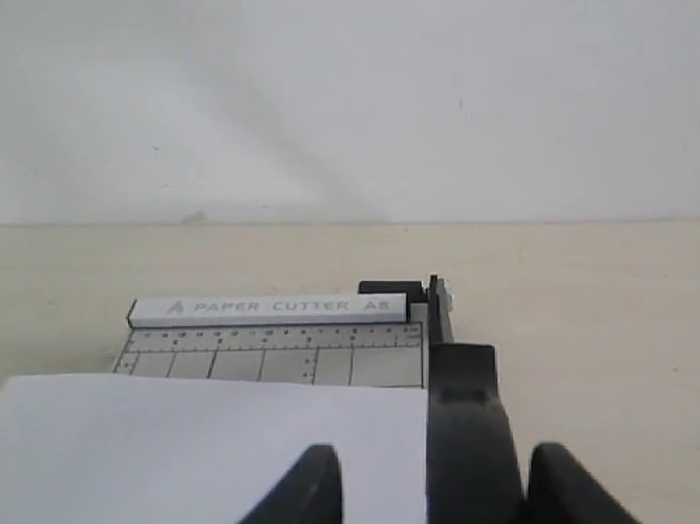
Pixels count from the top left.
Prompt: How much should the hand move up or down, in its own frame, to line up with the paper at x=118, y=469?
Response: down 11.8cm

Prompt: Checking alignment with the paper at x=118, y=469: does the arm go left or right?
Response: left

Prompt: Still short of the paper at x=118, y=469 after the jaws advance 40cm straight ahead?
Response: no

